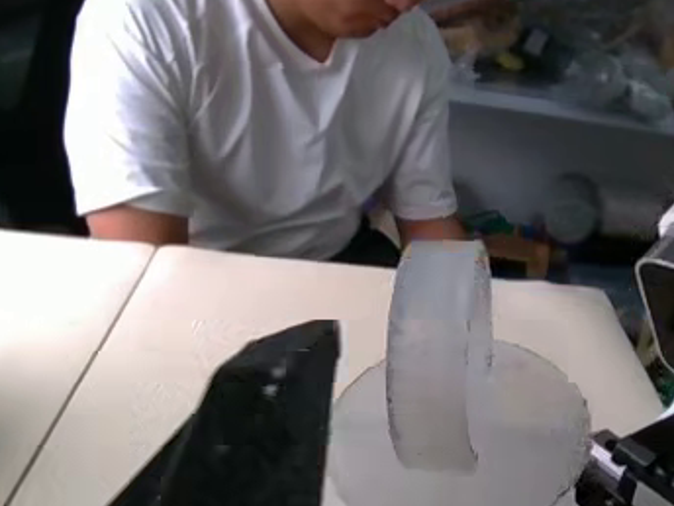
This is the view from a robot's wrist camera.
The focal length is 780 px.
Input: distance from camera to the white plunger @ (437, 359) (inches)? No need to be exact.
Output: 4
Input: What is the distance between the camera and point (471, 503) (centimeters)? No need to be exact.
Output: 10
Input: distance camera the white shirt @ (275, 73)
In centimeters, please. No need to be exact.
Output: 88
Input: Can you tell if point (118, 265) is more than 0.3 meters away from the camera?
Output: Yep
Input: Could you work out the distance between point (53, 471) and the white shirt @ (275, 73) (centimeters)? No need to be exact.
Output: 57
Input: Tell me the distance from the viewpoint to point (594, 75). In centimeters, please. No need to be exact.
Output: 147
